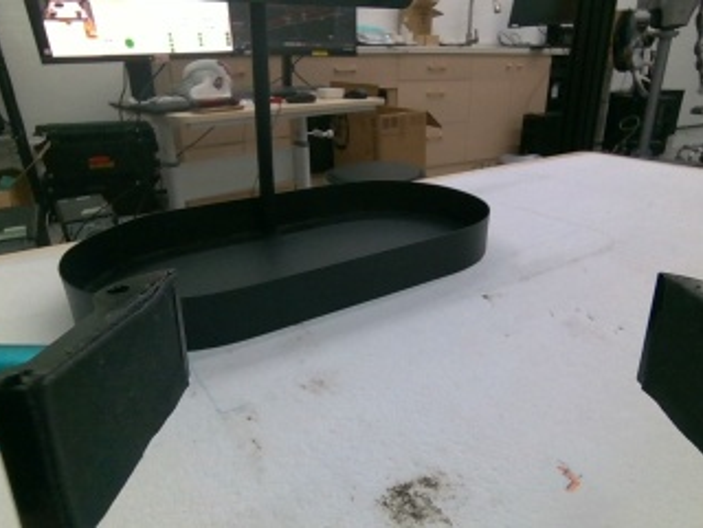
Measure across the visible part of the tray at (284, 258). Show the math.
Physical span ≈ 25.2 cm
Edges: (69, 299), (485, 230)
Apparent span = √((485 - 69)² + (299 - 230)²) = 422 px
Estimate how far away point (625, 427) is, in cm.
18.9
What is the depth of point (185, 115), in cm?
132.8
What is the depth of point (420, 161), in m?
2.489
